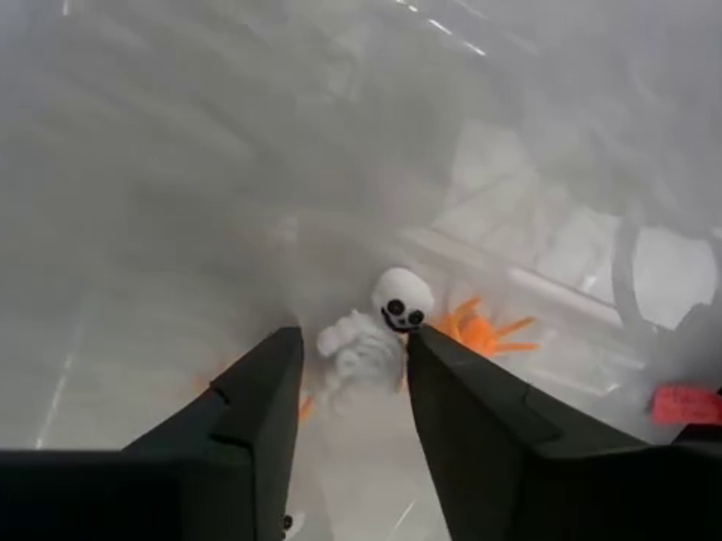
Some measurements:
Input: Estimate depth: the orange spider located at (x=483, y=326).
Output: 4.7 inches
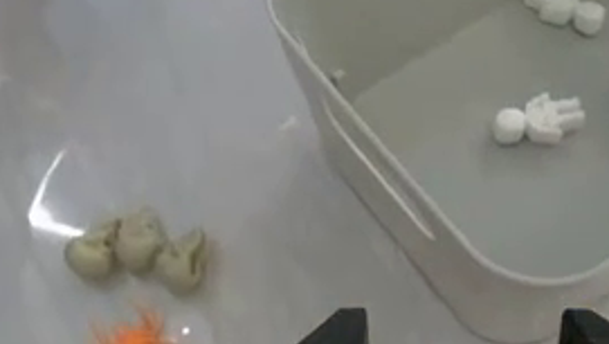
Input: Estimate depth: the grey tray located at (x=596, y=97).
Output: 11.1 inches
